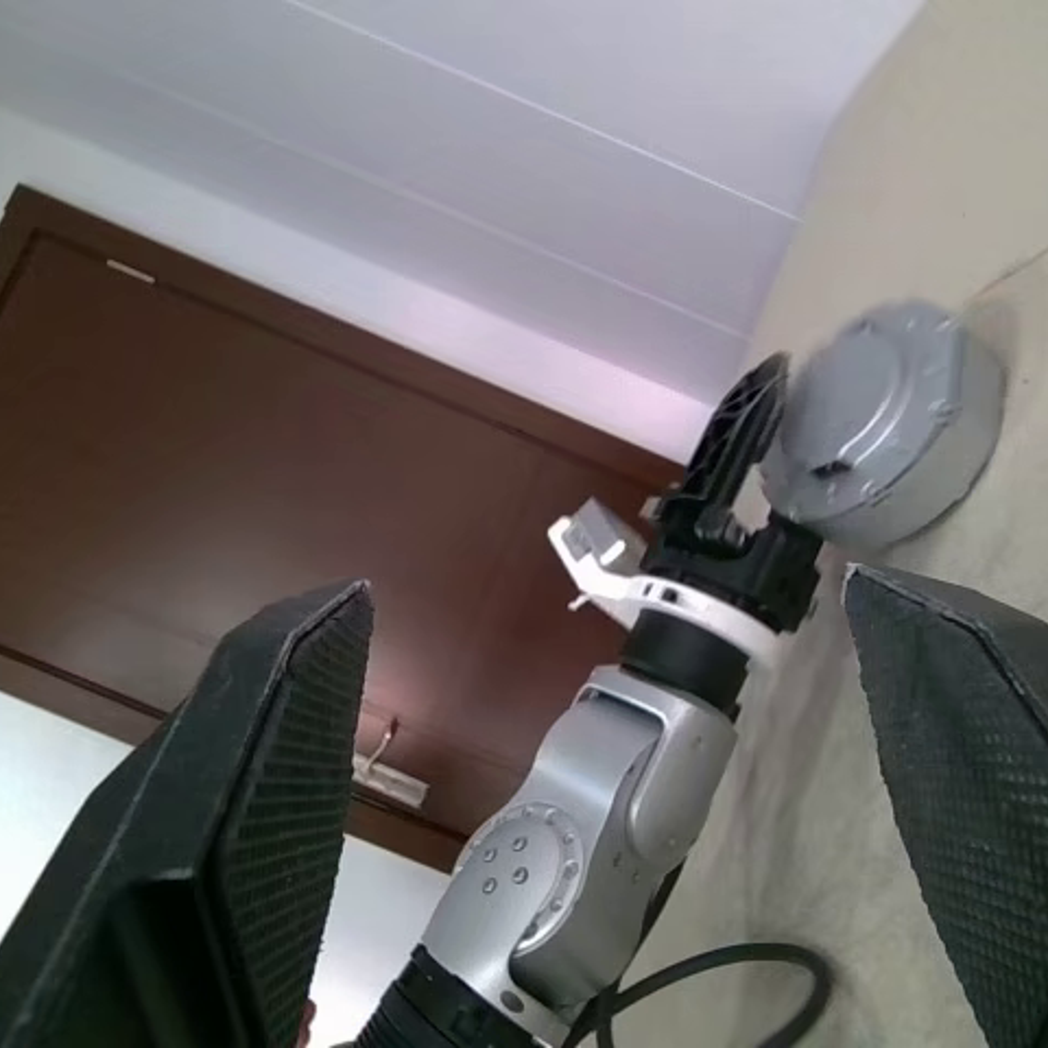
Input: How wide should I open the fingers to get around the round grey-silver lid near (889, 426)? Answer in a sentence.
Output: I'd put it at 74 mm.
Input: So how far away from us is the round grey-silver lid near (889, 426) in this picture? Tell me briefly.
Output: Estimated at 291 mm.
